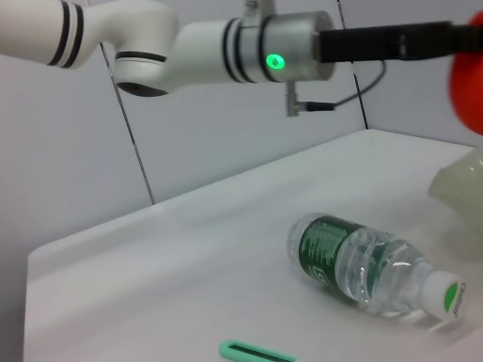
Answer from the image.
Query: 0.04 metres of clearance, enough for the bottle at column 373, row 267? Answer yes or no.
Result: no
